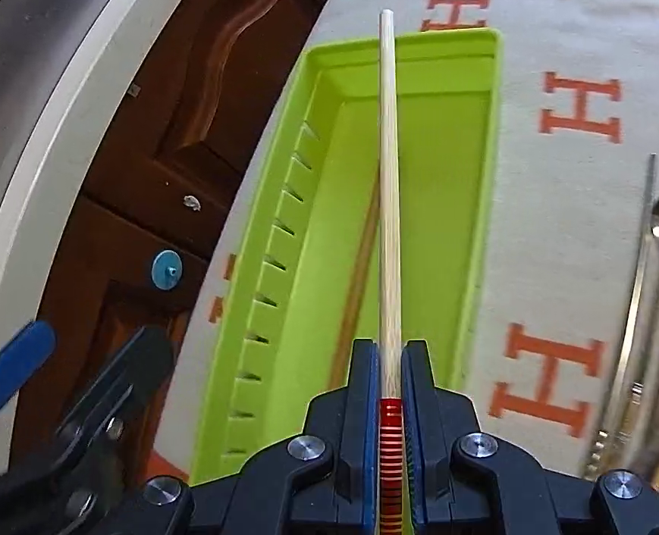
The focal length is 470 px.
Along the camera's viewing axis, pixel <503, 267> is 0.215 m out.
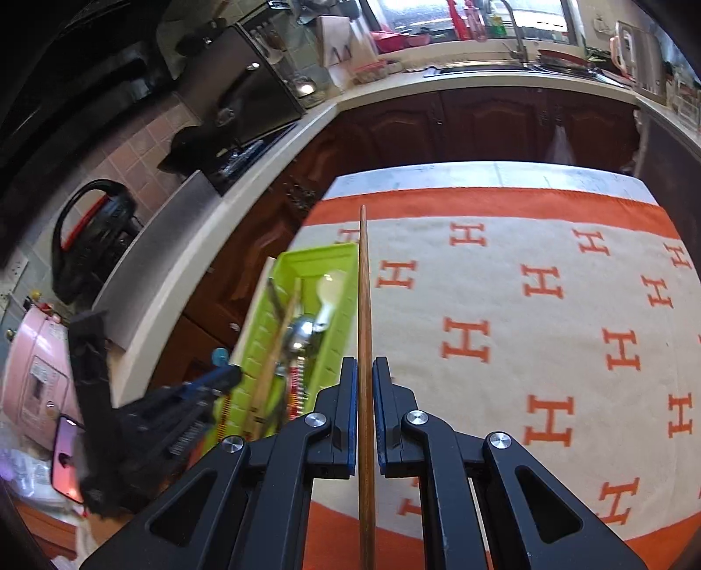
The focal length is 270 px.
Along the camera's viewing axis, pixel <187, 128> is 0.737 m out.
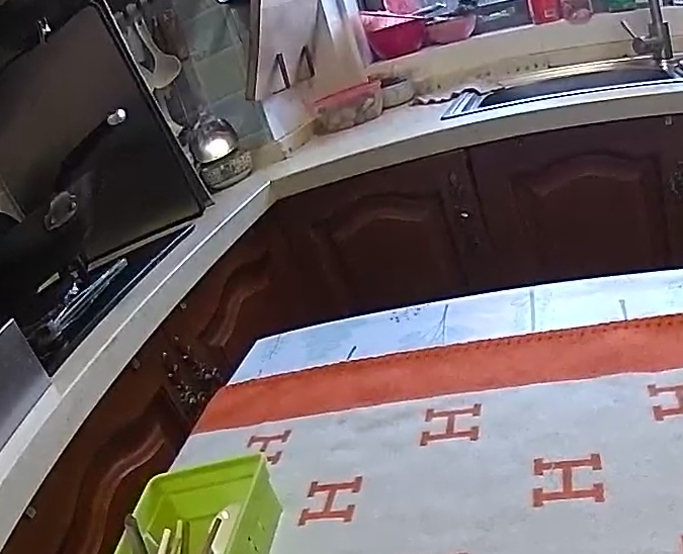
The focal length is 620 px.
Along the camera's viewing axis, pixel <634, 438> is 0.369 m out.
